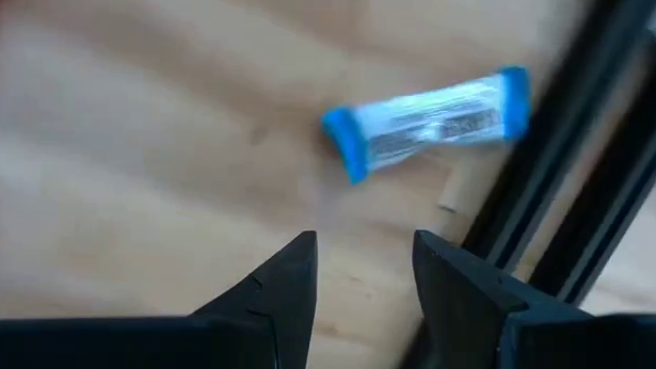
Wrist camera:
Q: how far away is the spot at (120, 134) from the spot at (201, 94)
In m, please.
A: approximately 0.037 metres
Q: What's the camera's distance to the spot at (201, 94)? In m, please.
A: approximately 0.145 metres
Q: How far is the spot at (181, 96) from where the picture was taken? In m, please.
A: approximately 0.144 metres
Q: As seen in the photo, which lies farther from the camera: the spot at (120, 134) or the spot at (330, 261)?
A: the spot at (330, 261)
